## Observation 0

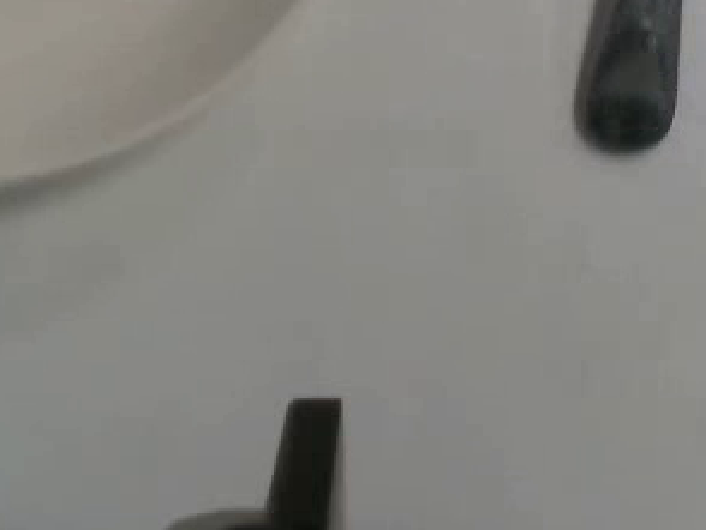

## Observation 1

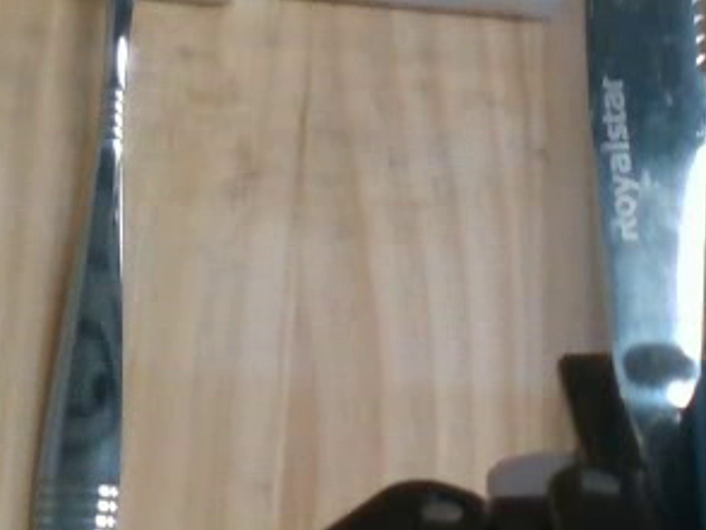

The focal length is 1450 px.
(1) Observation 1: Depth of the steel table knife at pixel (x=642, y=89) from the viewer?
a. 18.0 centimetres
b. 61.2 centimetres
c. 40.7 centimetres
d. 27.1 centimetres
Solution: a
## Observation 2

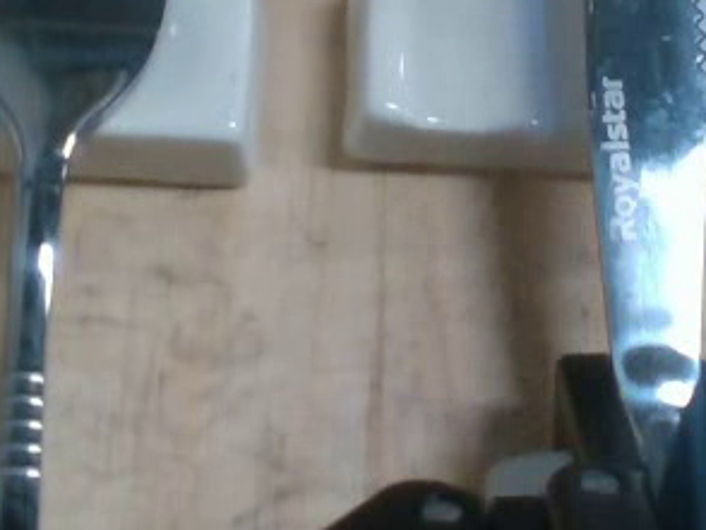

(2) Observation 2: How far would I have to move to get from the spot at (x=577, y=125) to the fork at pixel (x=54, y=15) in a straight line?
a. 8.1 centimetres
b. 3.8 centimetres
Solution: a
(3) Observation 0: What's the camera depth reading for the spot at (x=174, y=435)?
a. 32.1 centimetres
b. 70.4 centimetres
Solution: a
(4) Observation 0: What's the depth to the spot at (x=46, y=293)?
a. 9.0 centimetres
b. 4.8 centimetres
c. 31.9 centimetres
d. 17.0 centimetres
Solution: c
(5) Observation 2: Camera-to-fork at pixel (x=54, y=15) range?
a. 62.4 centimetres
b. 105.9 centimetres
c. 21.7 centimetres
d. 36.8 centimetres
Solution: c
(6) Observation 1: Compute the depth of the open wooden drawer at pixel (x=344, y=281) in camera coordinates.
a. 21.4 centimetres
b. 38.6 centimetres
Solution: b
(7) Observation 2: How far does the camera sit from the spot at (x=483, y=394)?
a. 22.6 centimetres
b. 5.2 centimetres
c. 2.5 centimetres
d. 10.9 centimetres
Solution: a
